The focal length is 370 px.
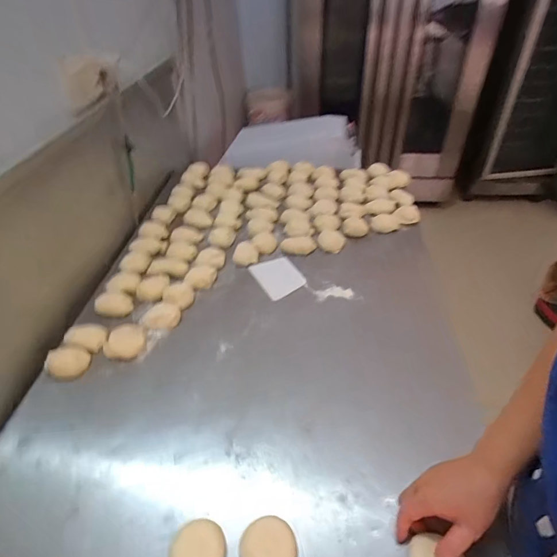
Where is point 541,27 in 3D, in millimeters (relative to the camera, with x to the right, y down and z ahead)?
(1297, -1234, 1841)

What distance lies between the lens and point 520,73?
6.548 ft

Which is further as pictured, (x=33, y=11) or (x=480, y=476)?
(x=33, y=11)

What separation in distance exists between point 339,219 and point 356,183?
0.21 meters

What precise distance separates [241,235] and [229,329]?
1.139 feet

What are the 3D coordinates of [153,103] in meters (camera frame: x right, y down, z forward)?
(-0.353, -0.492, 1.051)

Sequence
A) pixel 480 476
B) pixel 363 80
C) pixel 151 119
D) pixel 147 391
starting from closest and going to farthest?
pixel 480 476 < pixel 147 391 < pixel 151 119 < pixel 363 80

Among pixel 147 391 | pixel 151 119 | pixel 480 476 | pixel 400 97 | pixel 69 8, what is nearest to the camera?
pixel 480 476

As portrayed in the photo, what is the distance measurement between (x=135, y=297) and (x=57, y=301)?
0.500ft

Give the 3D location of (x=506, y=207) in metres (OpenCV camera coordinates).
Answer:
(1.486, -0.467, 2.440)

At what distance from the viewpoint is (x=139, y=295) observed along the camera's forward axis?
2.750 feet

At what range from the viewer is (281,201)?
1.13 metres

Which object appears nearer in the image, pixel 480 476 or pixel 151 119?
pixel 480 476

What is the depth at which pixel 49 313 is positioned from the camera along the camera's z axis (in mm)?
761

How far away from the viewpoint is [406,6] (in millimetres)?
1838

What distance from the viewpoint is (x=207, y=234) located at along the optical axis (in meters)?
1.01

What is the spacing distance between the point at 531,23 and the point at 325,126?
4.185 ft

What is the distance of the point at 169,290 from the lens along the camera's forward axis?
815 millimetres

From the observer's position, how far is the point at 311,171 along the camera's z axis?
120.2 centimetres

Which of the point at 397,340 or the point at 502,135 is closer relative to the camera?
the point at 397,340

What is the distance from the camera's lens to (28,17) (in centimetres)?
81.2

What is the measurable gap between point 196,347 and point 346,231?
50.0 centimetres

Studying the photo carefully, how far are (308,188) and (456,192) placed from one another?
170.5 cm
